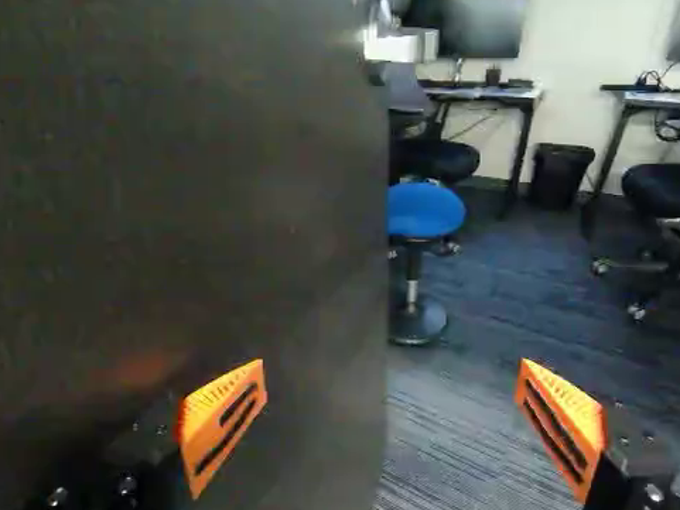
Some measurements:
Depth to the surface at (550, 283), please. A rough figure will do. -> 159 cm
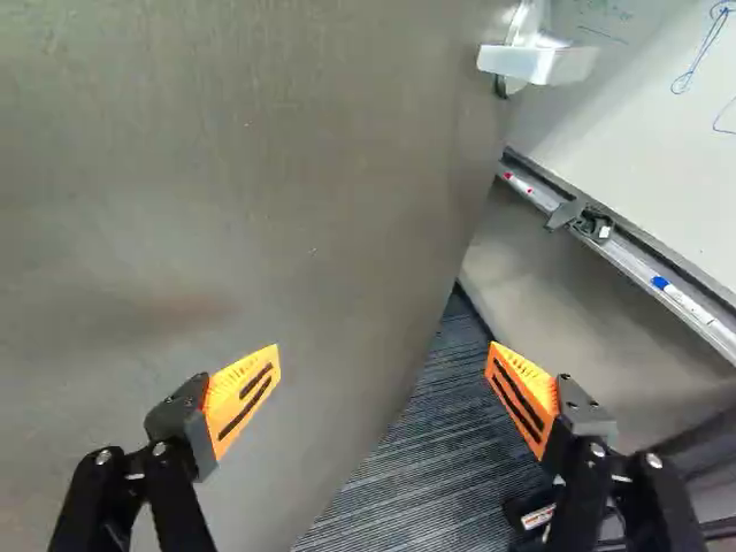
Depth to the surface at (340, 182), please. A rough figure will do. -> 19 cm
